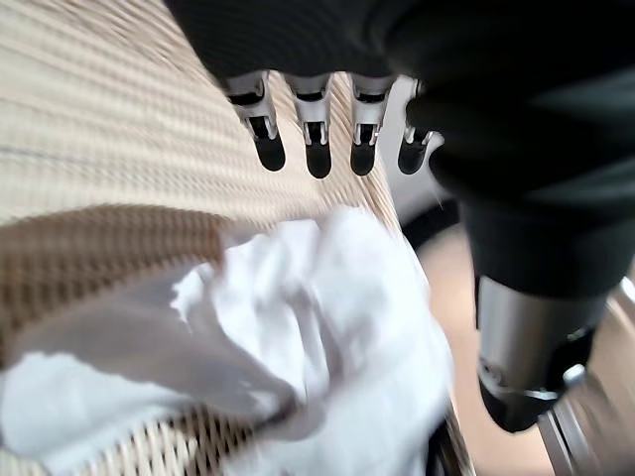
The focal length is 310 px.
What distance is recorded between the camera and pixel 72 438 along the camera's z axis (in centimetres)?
10.9

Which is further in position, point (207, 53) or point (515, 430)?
point (515, 430)

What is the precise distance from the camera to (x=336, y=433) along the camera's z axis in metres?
0.144

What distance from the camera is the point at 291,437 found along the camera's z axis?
13.9 centimetres

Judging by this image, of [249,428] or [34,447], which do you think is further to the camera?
[249,428]

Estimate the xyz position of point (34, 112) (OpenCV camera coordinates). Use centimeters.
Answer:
(-12.9, -6.4, 13.7)

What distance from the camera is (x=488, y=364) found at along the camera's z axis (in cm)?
8.0

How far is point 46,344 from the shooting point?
0.114 meters

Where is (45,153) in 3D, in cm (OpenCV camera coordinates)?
(-12.3, -4.5, 13.6)

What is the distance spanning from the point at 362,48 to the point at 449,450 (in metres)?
0.207

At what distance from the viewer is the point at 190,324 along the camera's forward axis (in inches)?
5.68

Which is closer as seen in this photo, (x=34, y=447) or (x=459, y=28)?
(x=459, y=28)

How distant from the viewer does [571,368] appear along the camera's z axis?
0.072 metres

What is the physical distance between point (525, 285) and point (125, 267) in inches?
6.17

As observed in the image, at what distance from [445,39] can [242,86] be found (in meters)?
0.073

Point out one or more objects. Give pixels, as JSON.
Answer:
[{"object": "white cloth", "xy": [327, 328]}]

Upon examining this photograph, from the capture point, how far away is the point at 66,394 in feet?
0.359

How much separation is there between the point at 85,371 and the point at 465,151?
14.4cm
